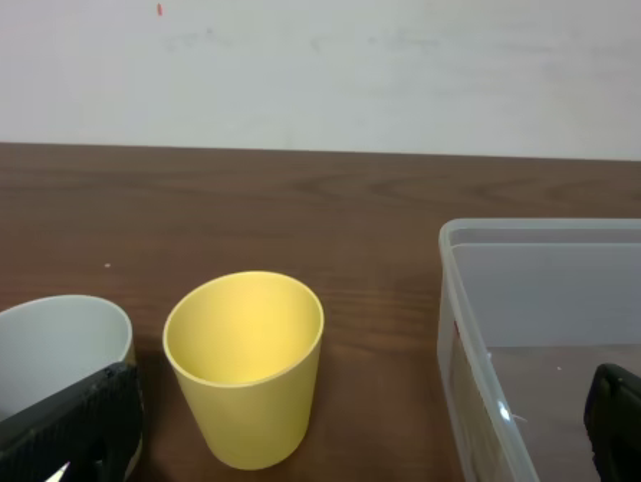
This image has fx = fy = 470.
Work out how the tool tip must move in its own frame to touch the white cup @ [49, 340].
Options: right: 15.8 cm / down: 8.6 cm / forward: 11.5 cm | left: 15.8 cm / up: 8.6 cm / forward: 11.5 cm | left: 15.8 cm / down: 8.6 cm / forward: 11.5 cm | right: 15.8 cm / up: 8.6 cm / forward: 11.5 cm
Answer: left: 15.8 cm / down: 8.6 cm / forward: 11.5 cm
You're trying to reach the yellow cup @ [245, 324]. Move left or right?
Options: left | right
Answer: left
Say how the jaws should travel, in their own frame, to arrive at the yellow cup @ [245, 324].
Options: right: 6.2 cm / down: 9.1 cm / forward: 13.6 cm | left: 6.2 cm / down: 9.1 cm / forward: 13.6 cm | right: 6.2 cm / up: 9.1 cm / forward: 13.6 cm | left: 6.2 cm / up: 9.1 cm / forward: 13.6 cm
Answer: left: 6.2 cm / down: 9.1 cm / forward: 13.6 cm
